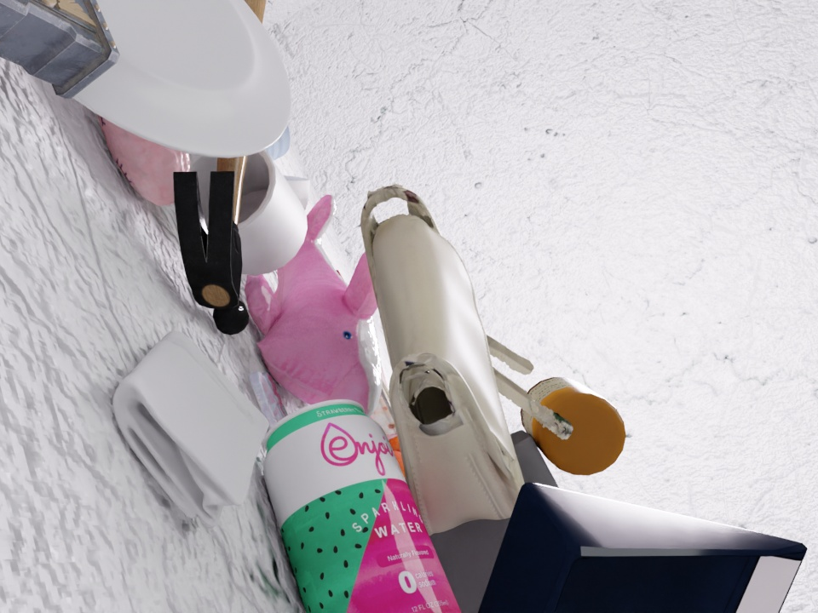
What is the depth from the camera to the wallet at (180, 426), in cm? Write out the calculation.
Edges: (127, 374), (244, 499)
Actual size across the view ~ 8.9 cm
Size in the image = sqrt((244 - 127)**2 + (499 - 374)**2) = 171 px
Focal length ~ 780 px
Distance from the camera = focal length * actual size / size in the image = 780 * 8.9 / 171 = 40.6 cm
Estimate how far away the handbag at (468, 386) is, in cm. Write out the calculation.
Edges: (395, 184), (472, 521)
Actual size across the view ~ 26.0 cm
Size in the image = sqrt((472 - 395)**2 + (521 - 184)**2) = 346 px
Distance from the camera = focal length * actual size / size in the image = 780 * 26.0 / 346 = 58.6 cm
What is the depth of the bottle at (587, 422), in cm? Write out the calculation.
Edges: (532, 386), (611, 465)
Actual size across the view ~ 10.0 cm
Size in the image = sqrt((611 - 532)**2 + (465 - 386)**2) = 112 px
Distance from the camera = focal length * actual size / size in the image = 780 * 10.0 / 112 = 69.6 cm
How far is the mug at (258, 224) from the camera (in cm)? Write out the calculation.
Edges: (257, 152), (256, 275)
Actual size across the view ~ 11.0 cm
Size in the image = sqrt((257 - 256)**2 + (275 - 152)**2) = 123 px
Distance from the camera = focal length * actual size / size in the image = 780 * 11.0 / 123 = 69.8 cm
